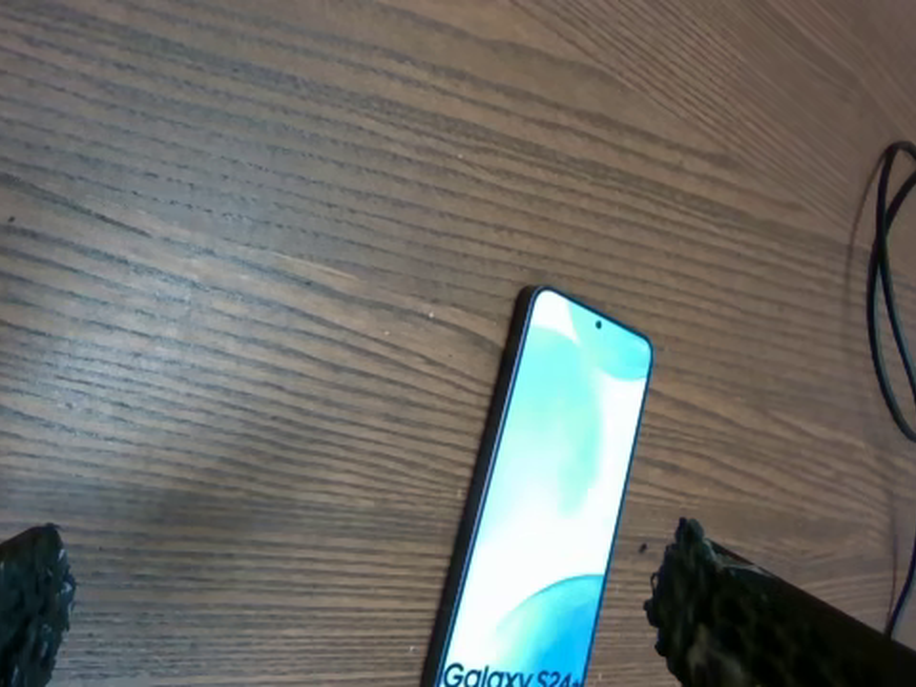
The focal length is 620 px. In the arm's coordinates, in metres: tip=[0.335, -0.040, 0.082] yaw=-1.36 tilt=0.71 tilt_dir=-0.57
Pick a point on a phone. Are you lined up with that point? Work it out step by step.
Phone: pixel (516, 621)
Spot straight below the gripper: (200, 469)
Gap right in the picture: about 0.113 m
Gap up in the picture: about -0.064 m
Picture right, in the arm's axes = (cos(yaw), sin(yaw)) = (cos(-1.36), sin(-1.36)) = (0.209, -0.978)
Picture up, in the arm's axes = (-sin(yaw), cos(yaw)) = (0.978, 0.209)
Move = gap right * picture right + gap up * picture up = 0.113 * (0.209, -0.978) + (-0.064) * (0.978, 0.209) = (-0.039, -0.124) m
Goal = tip + move = (0.335, -0.040) + (-0.039, -0.124) = (0.296, -0.164) m
Distance to move = sqrt((-0.039)^2 + (-0.124)^2) = 0.130 m
Lined up (within 0.02 m)? 0.130 >= 0.02, so no
